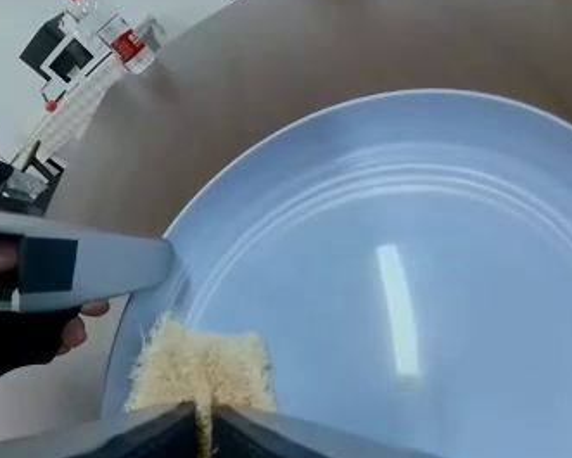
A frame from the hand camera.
Estimate, in the real 3D scene, the distance from pixel (436, 203) to pixel (9, 123). In cm, please. -> About 377.1 cm.
The yellow sponge at (197, 377): less than 5 cm from camera? Write 1 for yes and 0 for no. -> 0
Which of pixel (415, 432) or pixel (9, 123) is the shorter distance from the camera? -> Pixel (415, 432).
What's the z-distance of pixel (159, 301) from the camera in cm? -> About 11.9 cm.
What's the distance between pixel (159, 301) and the yellow sponge at (197, 377) in cm? -> About 4.4 cm.
What's the depth of pixel (436, 203) in this frame in cm? -> About 13.1 cm.
Checking: how far is pixel (410, 298) from my camera right now in cm? -> About 11.2 cm.
Estimate the true distance between pixel (336, 330) and pixel (228, 296). In cm, please. -> About 5.5 cm.
